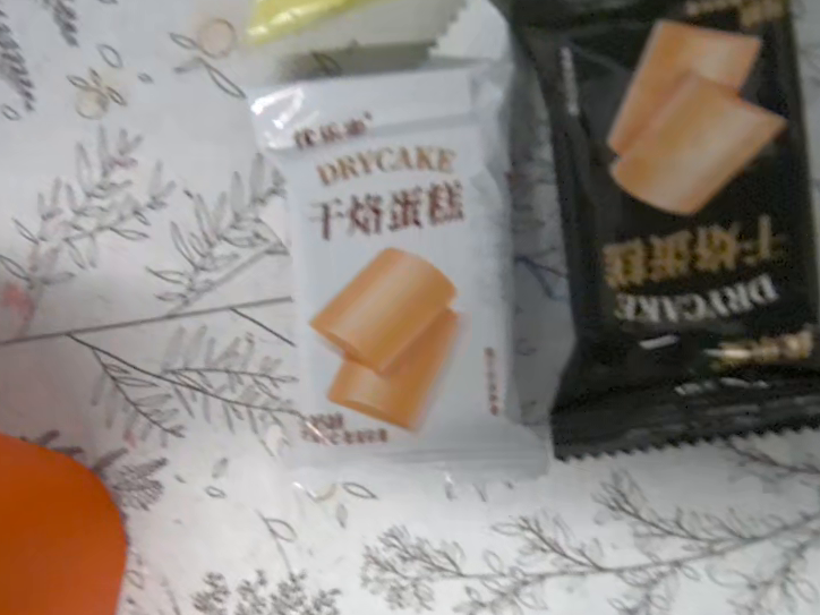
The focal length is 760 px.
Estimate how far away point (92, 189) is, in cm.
18.2
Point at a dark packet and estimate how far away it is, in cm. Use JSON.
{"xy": [663, 54], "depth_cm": 14.0}
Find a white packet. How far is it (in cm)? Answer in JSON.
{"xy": [384, 148], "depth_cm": 15.0}
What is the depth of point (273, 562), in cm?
17.9
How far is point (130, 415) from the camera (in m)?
0.185
